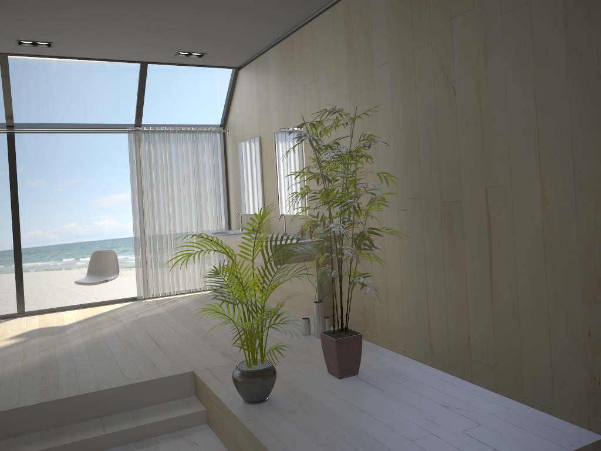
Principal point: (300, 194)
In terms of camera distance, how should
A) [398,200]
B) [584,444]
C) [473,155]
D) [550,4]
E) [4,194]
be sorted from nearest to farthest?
[584,444] < [550,4] < [473,155] < [398,200] < [4,194]

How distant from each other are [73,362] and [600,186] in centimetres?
374

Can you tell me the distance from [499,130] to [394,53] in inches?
43.1

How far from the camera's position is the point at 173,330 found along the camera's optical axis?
15.7ft

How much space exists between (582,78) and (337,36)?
7.40 ft

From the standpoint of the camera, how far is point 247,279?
9.55 ft

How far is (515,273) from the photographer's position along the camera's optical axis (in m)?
2.78

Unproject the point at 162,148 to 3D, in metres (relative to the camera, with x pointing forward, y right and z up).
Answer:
(6.43, -1.70, 0.57)

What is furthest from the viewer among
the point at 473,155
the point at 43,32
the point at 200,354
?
the point at 43,32

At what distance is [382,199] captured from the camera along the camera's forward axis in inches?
141

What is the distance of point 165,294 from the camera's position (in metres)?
6.36

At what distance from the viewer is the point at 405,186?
11.7ft

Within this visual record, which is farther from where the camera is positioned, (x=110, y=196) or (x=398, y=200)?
(x=110, y=196)

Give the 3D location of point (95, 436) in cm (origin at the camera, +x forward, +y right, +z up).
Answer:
(306, -121, -143)

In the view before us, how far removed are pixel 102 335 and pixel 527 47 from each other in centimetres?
416

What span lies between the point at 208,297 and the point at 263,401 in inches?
135

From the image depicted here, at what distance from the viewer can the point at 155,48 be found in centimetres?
531

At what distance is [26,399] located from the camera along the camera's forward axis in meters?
3.26

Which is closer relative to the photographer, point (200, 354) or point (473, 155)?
point (473, 155)

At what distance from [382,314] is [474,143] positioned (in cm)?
155

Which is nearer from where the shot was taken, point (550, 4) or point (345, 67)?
point (550, 4)

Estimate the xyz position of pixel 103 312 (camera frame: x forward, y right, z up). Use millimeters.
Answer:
(5737, -2174, -1307)

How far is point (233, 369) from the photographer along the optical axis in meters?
3.61
